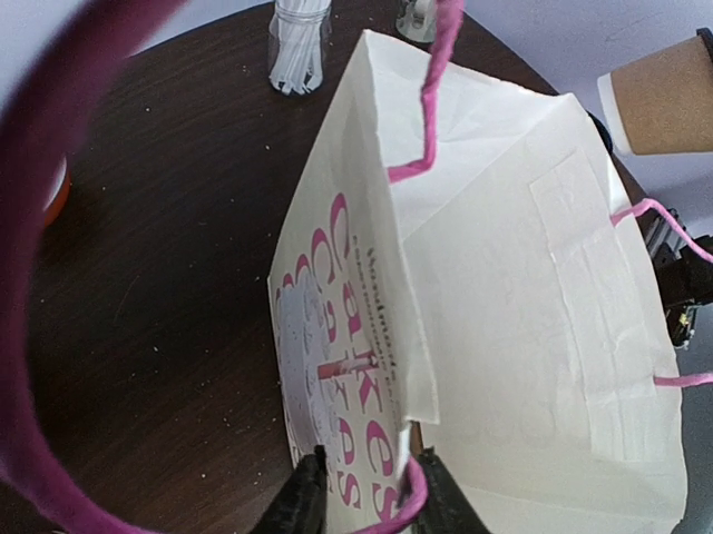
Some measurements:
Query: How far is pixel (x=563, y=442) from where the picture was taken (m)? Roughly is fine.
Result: 0.16
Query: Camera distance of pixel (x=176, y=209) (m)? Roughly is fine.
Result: 0.36
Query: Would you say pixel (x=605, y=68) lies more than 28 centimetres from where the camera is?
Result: yes
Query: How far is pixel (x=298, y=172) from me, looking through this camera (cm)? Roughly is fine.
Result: 40
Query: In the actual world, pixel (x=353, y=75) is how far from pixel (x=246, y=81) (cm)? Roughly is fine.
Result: 41
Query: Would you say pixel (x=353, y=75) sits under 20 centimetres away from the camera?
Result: yes
